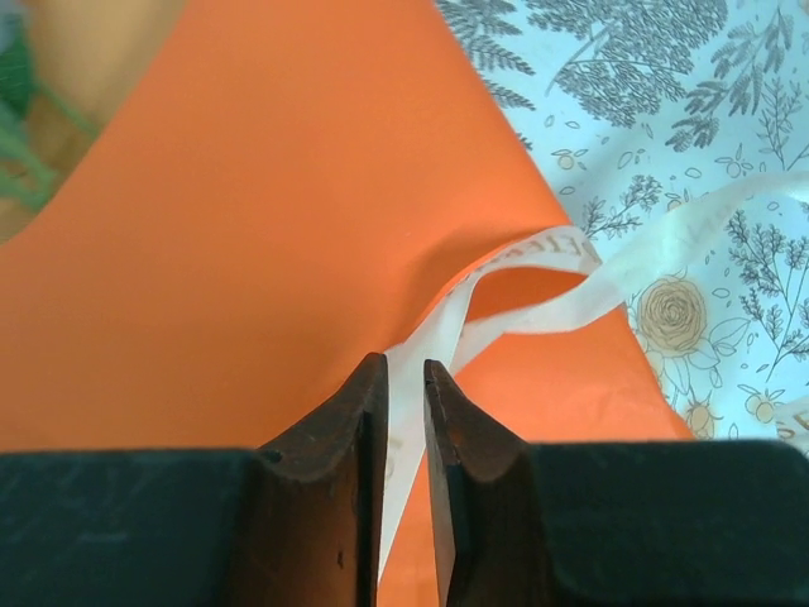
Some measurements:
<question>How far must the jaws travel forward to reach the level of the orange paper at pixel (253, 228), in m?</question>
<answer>Around 0.056 m</answer>
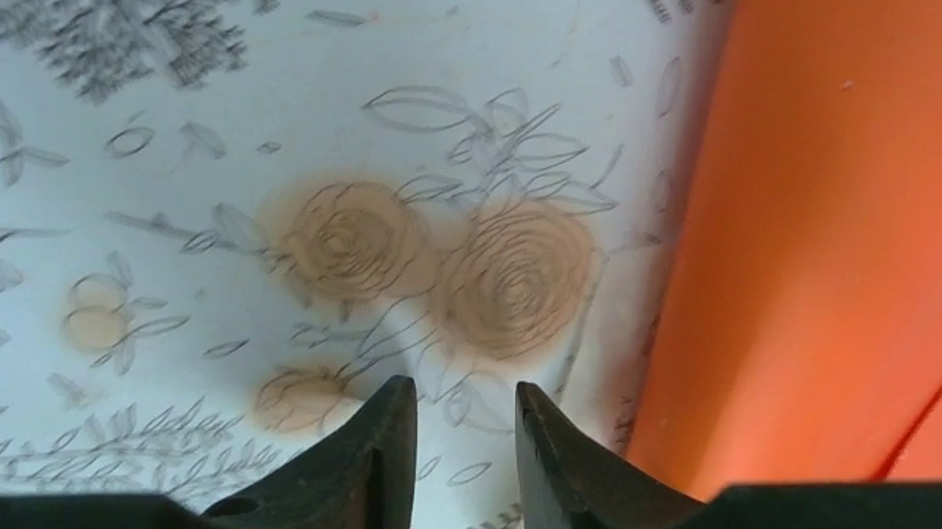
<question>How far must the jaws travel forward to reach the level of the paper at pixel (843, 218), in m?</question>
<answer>Around 0.028 m</answer>
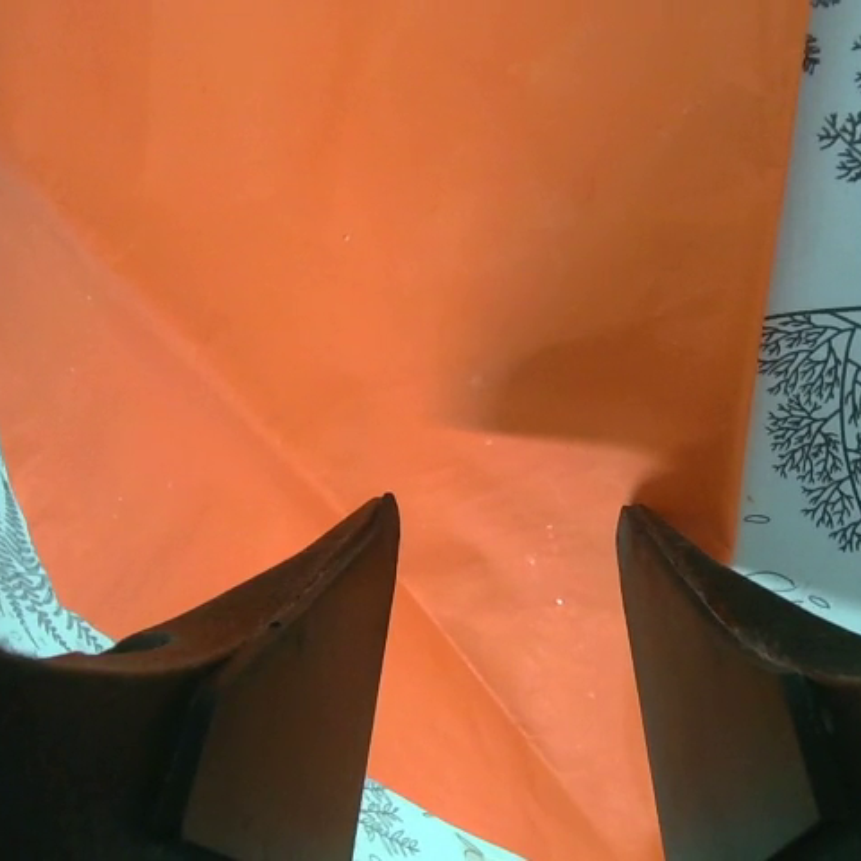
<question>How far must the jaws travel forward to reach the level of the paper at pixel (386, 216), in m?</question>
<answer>Around 0.051 m</answer>
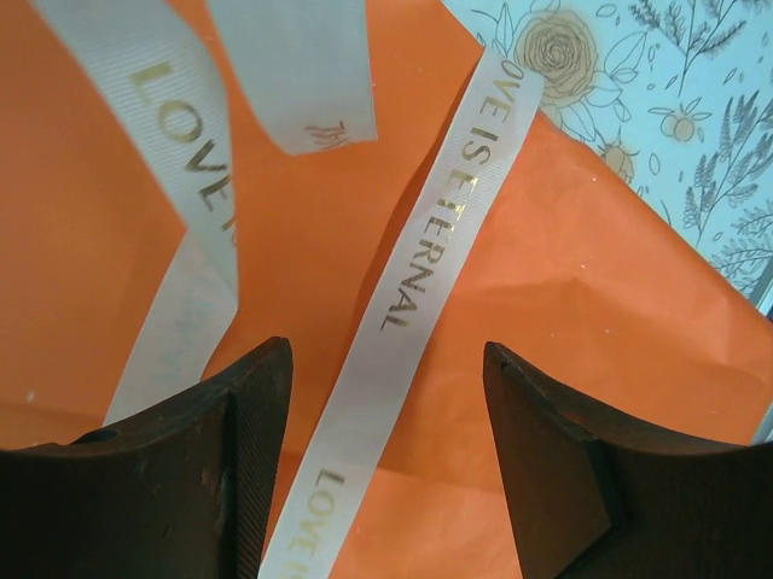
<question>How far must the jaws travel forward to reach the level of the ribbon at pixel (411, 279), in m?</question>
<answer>Around 0.027 m</answer>
